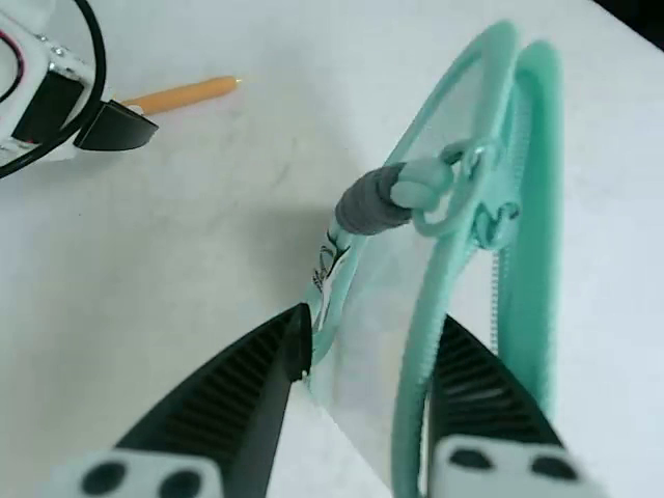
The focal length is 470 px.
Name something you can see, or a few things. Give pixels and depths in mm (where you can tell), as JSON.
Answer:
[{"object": "pen", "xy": [187, 92], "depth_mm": 310}, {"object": "mint-green see-through pouch", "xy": [487, 206]}]

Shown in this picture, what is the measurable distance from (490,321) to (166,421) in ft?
0.908

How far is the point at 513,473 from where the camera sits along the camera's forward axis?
74 millimetres

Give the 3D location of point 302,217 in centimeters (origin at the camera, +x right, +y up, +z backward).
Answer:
(-1.6, 1.6, -31.8)

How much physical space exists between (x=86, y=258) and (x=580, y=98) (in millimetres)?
367

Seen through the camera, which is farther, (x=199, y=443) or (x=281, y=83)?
(x=281, y=83)

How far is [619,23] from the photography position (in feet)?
1.215

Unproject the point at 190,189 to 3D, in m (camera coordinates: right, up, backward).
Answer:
(-0.090, 0.035, -0.314)

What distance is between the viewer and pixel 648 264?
13.59 inches

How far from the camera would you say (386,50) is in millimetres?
343

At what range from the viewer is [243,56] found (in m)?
0.330

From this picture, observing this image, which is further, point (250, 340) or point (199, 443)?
point (250, 340)

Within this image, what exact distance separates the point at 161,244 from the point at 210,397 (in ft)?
0.743

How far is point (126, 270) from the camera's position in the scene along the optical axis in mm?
300

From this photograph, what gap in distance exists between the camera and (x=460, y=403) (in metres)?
0.093

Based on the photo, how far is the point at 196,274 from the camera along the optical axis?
0.305 m

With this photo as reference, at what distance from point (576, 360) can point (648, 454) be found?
0.278 feet

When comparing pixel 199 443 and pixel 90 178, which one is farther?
pixel 90 178
